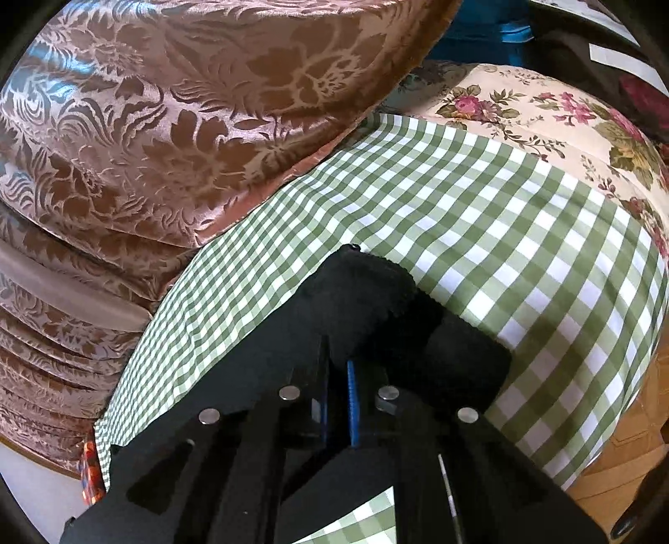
depth at the spot at (181,148) (m)	0.277
the spot at (254,174) depth (m)	0.371
more remote of the spot at (227,300) and the spot at (545,272)	spot at (227,300)
the spot at (514,140) distance from lens (m)	0.180
the spot at (240,284) depth value (m)	0.334
the spot at (120,355) observed depth (m)	0.490
distance from the spot at (120,355) to the spot at (227,300) (m)	0.483
